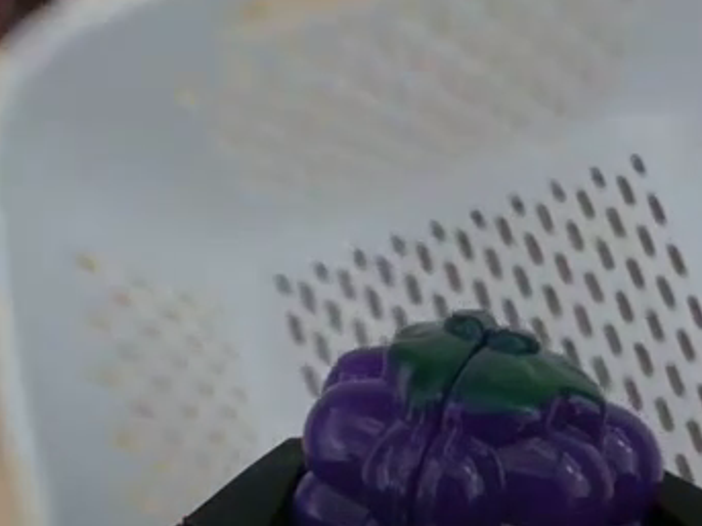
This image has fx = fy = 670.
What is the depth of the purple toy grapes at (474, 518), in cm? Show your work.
Physical size ≈ 4.2 cm
Edges: (293, 518), (643, 518)
Size in pixels = 643 − 293 = 350 px
Depth = focal length × physical size / size in pixels = 670 × 4.2 / 350 = 8.0 cm
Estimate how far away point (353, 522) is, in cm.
7.8
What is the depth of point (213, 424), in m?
0.16
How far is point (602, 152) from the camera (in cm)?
17.1
